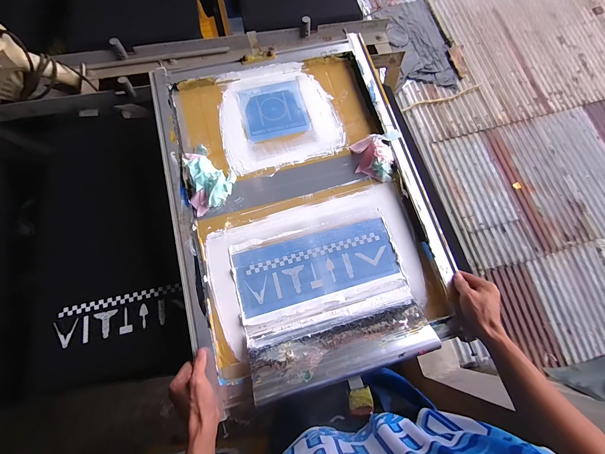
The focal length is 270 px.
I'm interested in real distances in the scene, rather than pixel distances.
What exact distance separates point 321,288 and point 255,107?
460 millimetres

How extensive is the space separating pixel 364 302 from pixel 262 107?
512 mm

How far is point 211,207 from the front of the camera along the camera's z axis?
1.957ft

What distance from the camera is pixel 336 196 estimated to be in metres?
0.617

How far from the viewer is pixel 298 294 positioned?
0.558 metres

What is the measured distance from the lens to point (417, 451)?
29.8 centimetres

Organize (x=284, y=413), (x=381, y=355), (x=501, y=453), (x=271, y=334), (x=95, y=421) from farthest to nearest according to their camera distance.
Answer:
1. (x=95, y=421)
2. (x=284, y=413)
3. (x=271, y=334)
4. (x=381, y=355)
5. (x=501, y=453)

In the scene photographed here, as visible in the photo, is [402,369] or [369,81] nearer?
[369,81]

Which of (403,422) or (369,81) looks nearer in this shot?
(403,422)

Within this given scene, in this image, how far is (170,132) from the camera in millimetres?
616

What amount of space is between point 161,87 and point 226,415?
713 millimetres

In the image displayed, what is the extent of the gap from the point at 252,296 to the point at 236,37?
80.0cm

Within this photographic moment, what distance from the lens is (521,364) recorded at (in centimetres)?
44.2

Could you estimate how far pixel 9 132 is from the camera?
2.621 feet

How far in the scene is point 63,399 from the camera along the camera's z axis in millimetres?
1359

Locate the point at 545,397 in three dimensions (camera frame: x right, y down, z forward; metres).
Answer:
(0.369, 0.258, 0.417)

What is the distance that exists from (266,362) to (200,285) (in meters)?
0.190

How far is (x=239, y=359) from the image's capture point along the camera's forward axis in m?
0.520

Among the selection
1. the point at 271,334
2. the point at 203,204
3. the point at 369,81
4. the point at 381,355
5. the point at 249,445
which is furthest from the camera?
the point at 249,445

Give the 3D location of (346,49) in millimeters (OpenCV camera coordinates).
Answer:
(114, -460, 709)

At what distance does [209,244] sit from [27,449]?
162.3 cm

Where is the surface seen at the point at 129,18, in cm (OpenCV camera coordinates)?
(-59.1, -71.1, 93.7)
